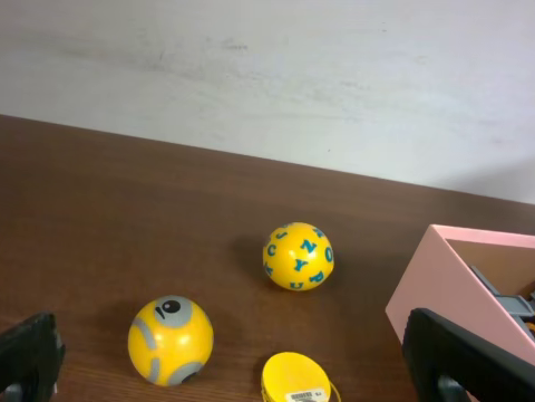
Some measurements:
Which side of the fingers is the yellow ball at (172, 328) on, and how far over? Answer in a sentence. The lateral offset of the yellow ball at (172, 328) from the gripper fingertips is 4.0 centimeters left.
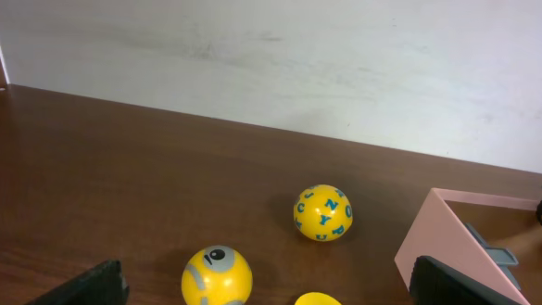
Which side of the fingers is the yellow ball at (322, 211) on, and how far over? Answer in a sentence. The lateral offset of the yellow ball at (322, 211) from the gripper fingertips is 5.4 centimeters right.
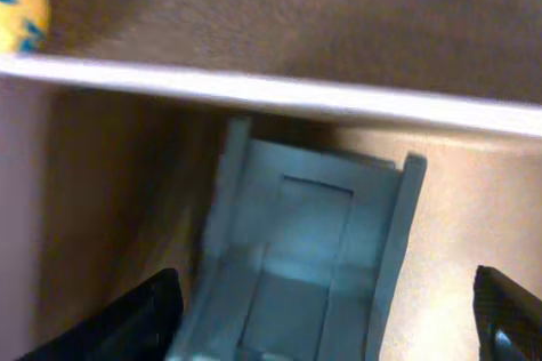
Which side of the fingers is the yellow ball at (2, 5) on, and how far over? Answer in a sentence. The lateral offset of the yellow ball at (2, 5) from the gripper fingertips is 10.2 centimeters left.
